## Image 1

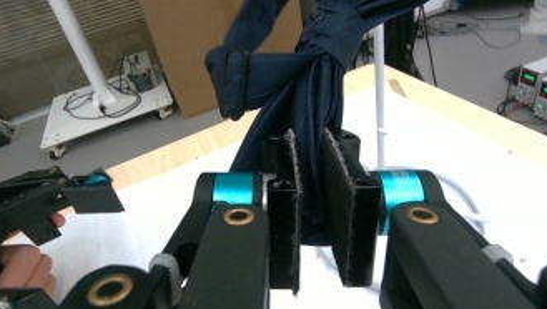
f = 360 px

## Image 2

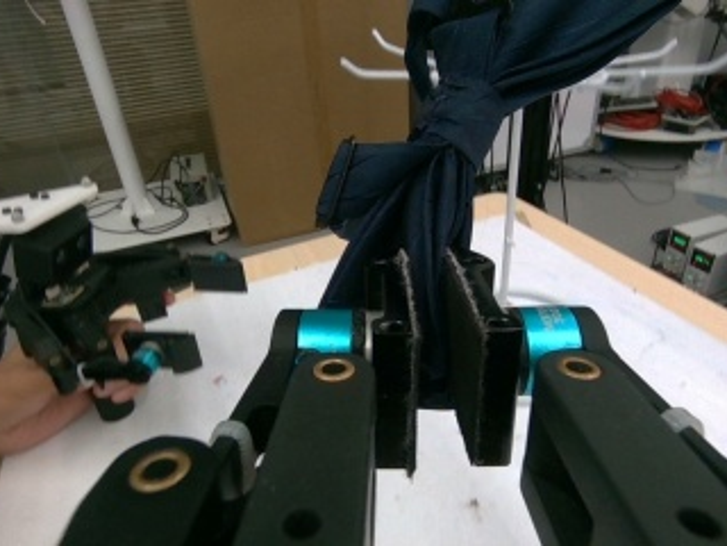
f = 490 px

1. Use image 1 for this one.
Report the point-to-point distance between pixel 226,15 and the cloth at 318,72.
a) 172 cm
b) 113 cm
a
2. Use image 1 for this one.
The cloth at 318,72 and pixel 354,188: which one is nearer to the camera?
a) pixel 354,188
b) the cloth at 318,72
a
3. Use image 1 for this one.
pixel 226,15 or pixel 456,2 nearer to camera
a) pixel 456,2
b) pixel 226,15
b
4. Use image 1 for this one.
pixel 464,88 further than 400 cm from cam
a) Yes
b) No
b
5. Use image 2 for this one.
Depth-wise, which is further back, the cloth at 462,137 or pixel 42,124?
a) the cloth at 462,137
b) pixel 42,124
b
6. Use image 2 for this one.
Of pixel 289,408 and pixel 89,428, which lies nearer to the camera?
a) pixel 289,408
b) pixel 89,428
a
